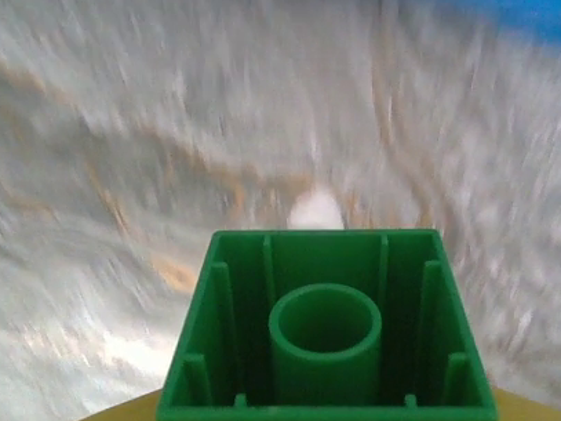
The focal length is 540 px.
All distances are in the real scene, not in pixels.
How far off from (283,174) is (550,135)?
0.106m

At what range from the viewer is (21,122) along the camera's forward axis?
0.167 metres

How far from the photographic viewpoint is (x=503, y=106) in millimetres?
194

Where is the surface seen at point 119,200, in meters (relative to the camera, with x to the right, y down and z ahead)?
(-0.052, -0.003, 0.178)

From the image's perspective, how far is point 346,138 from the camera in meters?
0.187

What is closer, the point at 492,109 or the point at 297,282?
the point at 297,282

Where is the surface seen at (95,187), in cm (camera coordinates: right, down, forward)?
(-5.8, -0.7, 17.6)

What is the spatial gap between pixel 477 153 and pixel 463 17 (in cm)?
4.9

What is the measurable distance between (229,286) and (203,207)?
0.102 metres

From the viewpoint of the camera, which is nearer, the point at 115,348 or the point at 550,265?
the point at 115,348

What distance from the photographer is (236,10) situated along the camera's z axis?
0.169 m

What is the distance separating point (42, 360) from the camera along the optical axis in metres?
0.188

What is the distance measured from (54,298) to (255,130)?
86 mm

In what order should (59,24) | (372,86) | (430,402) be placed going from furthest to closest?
(372,86) > (59,24) > (430,402)

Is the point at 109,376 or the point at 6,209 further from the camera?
the point at 109,376

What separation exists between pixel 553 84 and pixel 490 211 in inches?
2.10

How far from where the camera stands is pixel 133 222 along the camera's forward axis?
0.181m

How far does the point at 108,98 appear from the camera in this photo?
16.9 centimetres

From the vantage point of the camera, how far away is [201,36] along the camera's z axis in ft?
0.555

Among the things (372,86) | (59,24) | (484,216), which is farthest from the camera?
(484,216)

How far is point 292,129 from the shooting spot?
182mm

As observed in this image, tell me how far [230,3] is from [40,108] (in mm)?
66

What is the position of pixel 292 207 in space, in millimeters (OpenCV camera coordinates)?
(5, -1, 190)
